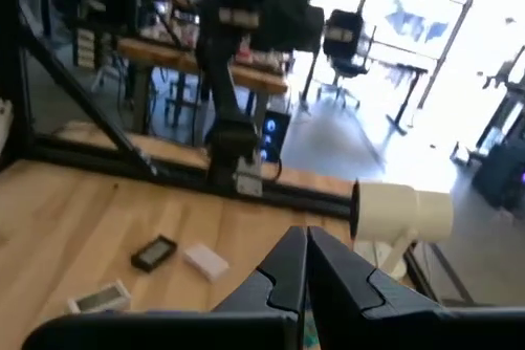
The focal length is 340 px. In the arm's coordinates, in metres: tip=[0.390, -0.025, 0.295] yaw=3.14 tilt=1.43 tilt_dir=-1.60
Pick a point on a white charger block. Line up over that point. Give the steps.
White charger block: pixel (203, 258)
Spot straight below the gripper: below the picture
Error right in the picture ≈ -0.064 m
Error up in the picture ≈ 0.313 m
Picture right, in the arm's axes = (cos(yaw), sin(yaw)) = (cos(3.14), sin(3.14)) = (-1.000, 0.002)
Picture up, in the arm's axes = (-sin(yaw), cos(yaw)) = (-0.002, -1.000)
Move = error right * picture right + error up * picture up = -0.064 * (-1.000, 0.002) + 0.313 * (-0.002, -1.000) = (0.063, -0.313) m
New position = tip + move = (0.390, -0.025) + (0.063, -0.313) = (0.453, -0.338) m
Length of the move = sqrt(0.063^2 + (-0.313)^2) = 0.319 m
Lined up before moving (within 0.02 m)? 0.319 >= 0.02, so no
